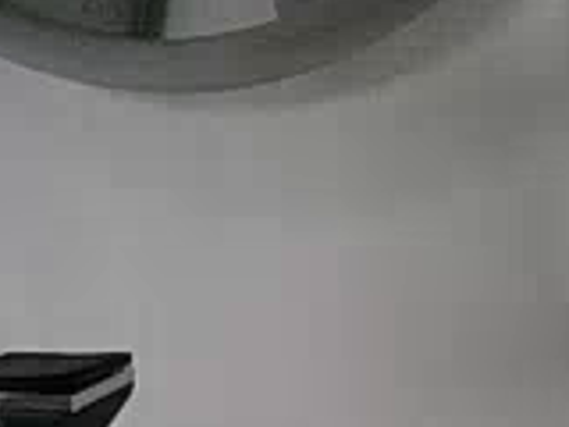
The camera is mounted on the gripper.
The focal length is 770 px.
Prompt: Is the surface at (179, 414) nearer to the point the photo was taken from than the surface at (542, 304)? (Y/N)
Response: N

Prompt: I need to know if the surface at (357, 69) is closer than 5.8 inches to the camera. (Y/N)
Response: N

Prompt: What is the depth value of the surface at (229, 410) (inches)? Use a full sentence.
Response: In this image, the depth of the surface at (229, 410) is roughly 12.7 inches.

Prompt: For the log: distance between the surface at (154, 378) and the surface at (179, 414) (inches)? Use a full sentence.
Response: The surface at (179, 414) lies at a distance from the surface at (154, 378) of about 0.7 inches.

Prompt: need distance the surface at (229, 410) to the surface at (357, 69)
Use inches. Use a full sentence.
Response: The direct distance between the surface at (229, 410) and the surface at (357, 69) works out to 5.7 inches.

